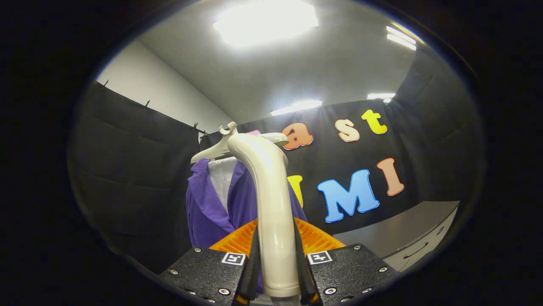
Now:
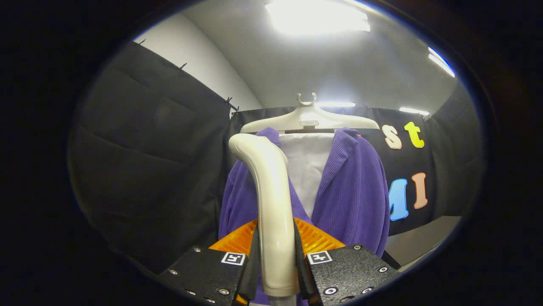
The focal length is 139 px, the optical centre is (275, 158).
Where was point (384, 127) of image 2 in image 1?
[338, 123]
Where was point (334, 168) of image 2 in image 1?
[234, 180]
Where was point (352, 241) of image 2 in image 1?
hidden
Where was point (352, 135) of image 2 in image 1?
hidden
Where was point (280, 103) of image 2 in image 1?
[249, 115]
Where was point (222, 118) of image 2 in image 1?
[192, 144]
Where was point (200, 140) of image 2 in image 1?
[176, 167]
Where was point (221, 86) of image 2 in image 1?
[187, 114]
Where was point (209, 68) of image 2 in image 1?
[175, 97]
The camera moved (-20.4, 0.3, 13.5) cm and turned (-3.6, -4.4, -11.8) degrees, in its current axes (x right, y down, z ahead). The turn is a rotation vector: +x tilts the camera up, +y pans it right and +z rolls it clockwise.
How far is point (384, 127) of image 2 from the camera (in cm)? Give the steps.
Match in image 1: (338, 123)
Lens distortion: too large to triangulate
Depth by eye ≈ 80.9 cm
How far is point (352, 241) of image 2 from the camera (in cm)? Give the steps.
Match in image 1: hidden, so can't triangulate
Depth by eye ≈ 18.5 cm
